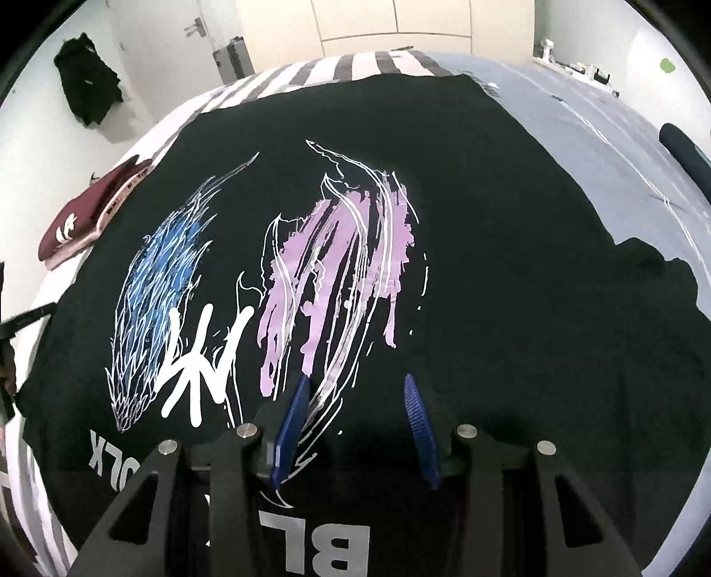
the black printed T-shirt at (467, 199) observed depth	18.0 centimetres
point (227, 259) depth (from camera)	17.8 centimetres
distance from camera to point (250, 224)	19.2 centimetres
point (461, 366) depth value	12.6 centimetres
